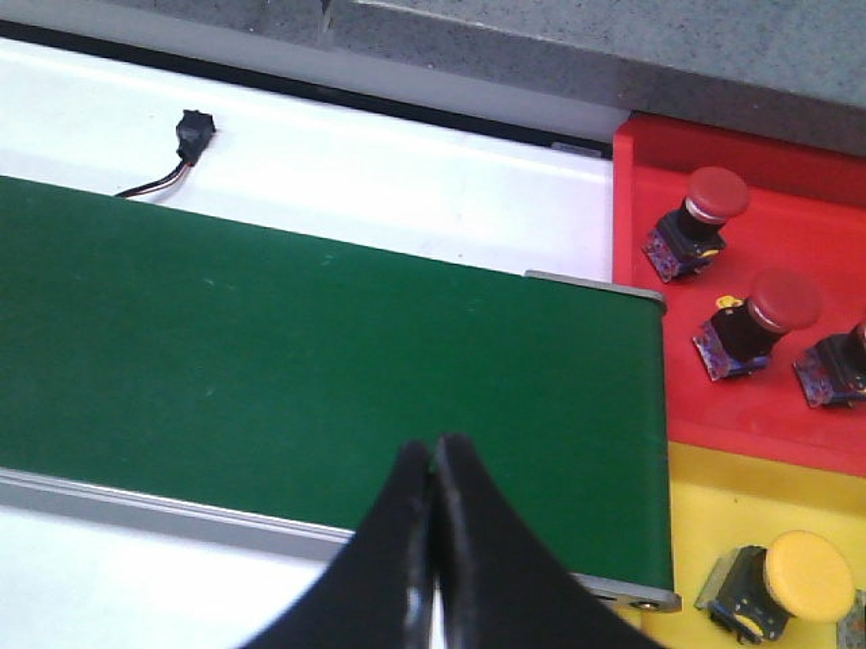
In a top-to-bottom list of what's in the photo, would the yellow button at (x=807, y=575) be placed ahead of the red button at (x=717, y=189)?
no
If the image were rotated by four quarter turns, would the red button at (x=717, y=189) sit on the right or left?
right
